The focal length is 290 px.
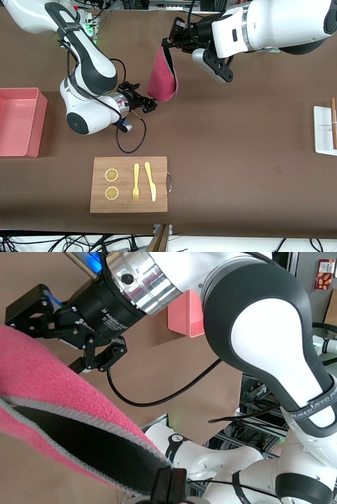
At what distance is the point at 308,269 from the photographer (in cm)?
201.5

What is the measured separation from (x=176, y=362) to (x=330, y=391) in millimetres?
757

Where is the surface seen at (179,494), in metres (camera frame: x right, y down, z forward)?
(0.005, 0.054, 0.132)

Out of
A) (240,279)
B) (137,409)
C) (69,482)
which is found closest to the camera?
(240,279)

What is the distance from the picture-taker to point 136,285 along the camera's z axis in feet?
1.058

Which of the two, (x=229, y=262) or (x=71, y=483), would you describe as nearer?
(x=229, y=262)

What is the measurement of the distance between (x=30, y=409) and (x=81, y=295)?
0.727ft

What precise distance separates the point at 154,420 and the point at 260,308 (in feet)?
2.731

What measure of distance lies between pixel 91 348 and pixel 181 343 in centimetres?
70.2

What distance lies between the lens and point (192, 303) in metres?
0.956

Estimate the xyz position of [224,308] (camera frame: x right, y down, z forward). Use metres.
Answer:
(0.056, -0.069, 0.280)

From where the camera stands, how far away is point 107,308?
1.130 ft

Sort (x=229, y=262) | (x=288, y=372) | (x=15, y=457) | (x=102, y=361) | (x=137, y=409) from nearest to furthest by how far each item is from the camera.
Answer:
(x=229, y=262), (x=288, y=372), (x=102, y=361), (x=15, y=457), (x=137, y=409)

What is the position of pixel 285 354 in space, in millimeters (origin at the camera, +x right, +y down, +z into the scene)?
(127, -26, 302)

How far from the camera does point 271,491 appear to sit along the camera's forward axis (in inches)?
23.20

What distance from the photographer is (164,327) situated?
0.972 meters

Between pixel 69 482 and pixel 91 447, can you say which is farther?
pixel 69 482

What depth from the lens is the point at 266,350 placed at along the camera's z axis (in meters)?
0.296

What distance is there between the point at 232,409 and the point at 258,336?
4.353 ft

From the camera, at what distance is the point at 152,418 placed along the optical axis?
1.049m

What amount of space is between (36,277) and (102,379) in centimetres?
31.0

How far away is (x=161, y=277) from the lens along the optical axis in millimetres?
318

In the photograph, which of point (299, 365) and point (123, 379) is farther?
point (123, 379)
